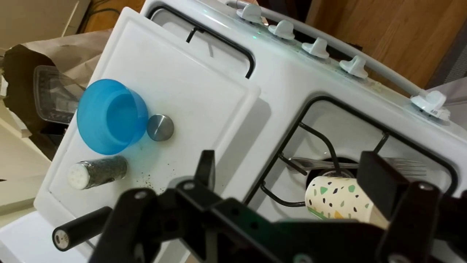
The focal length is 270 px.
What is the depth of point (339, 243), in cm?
8.5
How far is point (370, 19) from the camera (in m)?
1.233
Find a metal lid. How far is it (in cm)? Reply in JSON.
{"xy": [160, 127], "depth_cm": 43.7}
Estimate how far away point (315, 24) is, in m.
1.307
